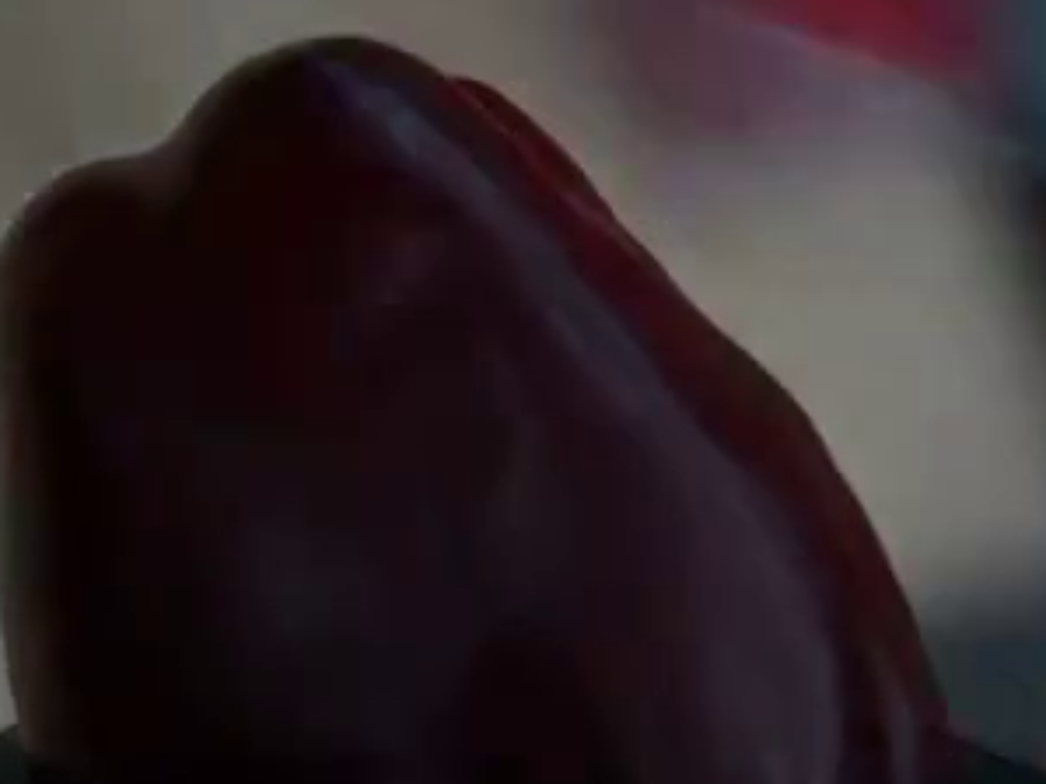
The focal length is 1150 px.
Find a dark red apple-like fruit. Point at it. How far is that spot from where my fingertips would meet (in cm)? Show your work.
Where the fingertips would meet: at (482, 745), depth ≈ 10.9 cm
Dark red apple-like fruit: at (432, 579), depth ≈ 7.3 cm
Forward = object depth - fingertip depth = 7.3 - 10.9 = -3.6 cm
Right of the fingertips ≈ -0.7 cm
Down from the fingertips ≈ -1.7 cm
Straight-line distance = sqrt(forward^2 + right^2 + down^2) = sqrt((-3.6)^2 + (-0.7)^2 + (-1.7)^2) = 4.0 cm
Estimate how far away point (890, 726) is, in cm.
7.8
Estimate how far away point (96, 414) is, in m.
0.08
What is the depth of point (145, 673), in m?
0.07
